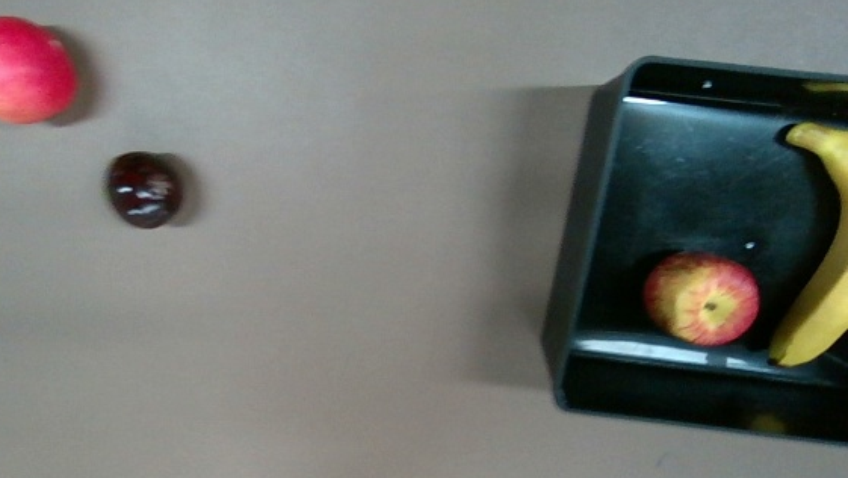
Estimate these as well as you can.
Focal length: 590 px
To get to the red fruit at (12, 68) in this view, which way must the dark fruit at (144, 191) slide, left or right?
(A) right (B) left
(B)

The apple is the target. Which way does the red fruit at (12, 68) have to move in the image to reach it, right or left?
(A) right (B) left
(A)

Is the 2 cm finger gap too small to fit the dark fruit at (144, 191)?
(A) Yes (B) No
(A)

